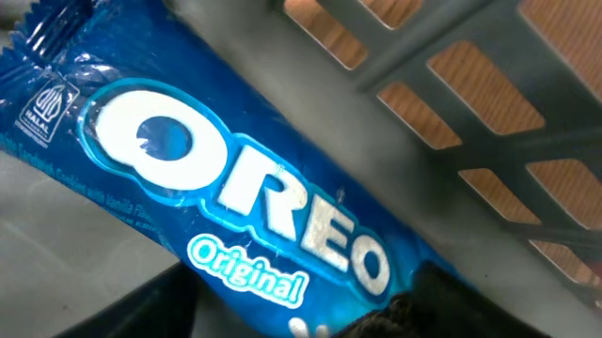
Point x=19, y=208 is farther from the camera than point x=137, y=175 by 2.0 cm.
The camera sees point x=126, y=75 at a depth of 7.2 cm.
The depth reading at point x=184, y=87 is 7.6 cm.
